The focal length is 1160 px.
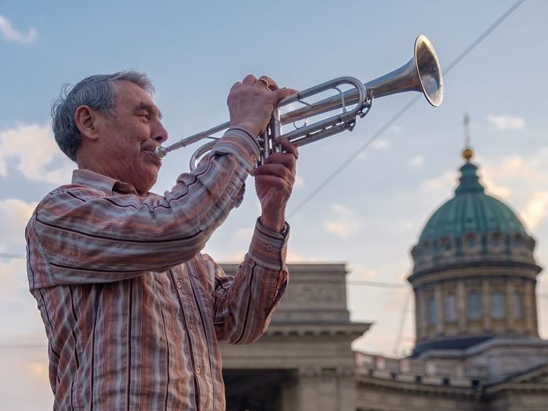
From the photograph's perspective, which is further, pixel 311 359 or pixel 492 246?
pixel 492 246

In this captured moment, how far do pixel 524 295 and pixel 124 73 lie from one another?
68310mm

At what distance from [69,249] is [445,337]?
2645 inches

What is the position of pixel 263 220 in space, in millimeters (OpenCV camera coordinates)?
(-34, 49, 3807)

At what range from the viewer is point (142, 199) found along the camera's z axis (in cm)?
334

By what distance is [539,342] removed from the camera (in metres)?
61.1

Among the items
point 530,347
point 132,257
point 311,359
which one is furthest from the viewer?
point 530,347

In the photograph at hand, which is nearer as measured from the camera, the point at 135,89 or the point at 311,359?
the point at 135,89

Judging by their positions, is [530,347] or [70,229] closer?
[70,229]

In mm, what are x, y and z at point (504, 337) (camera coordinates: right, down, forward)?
(13440, 7709, 67661)

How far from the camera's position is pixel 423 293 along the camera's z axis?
237 ft

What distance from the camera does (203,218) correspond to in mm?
3191

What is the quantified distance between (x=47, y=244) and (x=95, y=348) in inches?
13.1

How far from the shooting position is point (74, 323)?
10.7ft

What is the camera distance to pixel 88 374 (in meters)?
3.16

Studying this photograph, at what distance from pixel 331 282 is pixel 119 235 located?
41219 millimetres

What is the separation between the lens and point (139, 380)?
3.15m

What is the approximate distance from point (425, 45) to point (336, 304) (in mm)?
39604

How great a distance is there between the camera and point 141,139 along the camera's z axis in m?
3.56

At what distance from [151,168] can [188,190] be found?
39 cm

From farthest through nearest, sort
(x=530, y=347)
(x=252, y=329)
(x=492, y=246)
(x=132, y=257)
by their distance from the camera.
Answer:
(x=492, y=246), (x=530, y=347), (x=252, y=329), (x=132, y=257)

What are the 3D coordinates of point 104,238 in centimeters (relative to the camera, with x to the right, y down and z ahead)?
(-46, 9, 317)

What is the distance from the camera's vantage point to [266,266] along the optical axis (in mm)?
3793
